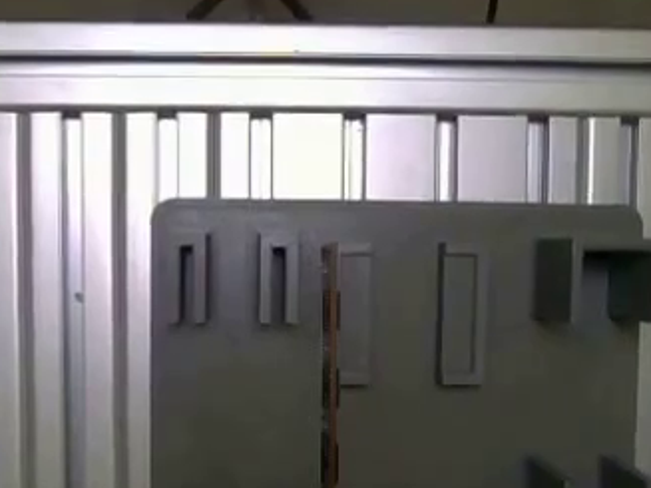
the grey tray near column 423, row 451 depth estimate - 0.331 m
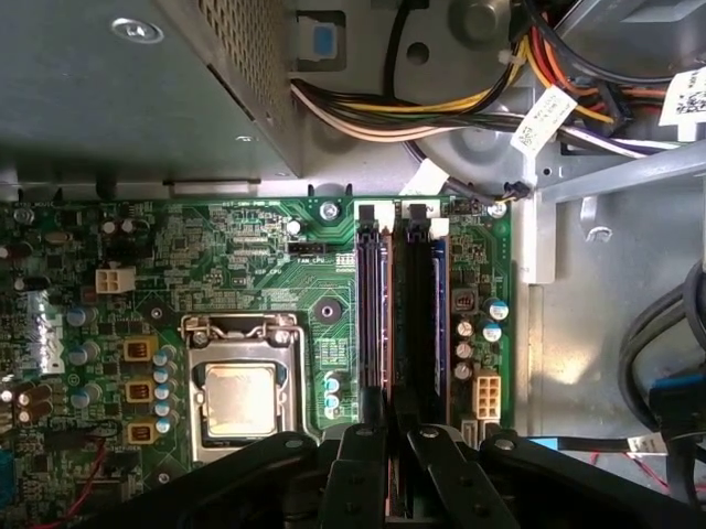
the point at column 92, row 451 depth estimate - 0.193 m
